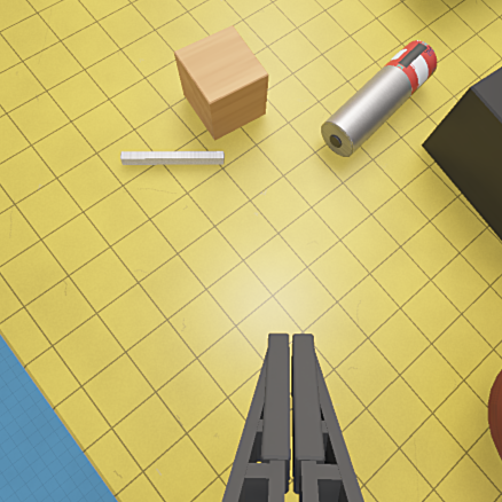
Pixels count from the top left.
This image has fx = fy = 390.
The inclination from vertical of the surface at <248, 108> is 0 degrees.
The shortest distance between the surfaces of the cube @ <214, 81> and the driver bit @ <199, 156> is 0.007 meters.
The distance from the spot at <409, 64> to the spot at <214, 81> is 0.098 meters.
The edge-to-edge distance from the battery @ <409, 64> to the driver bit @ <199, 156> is 0.049 meters.
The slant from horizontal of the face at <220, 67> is 0 degrees.
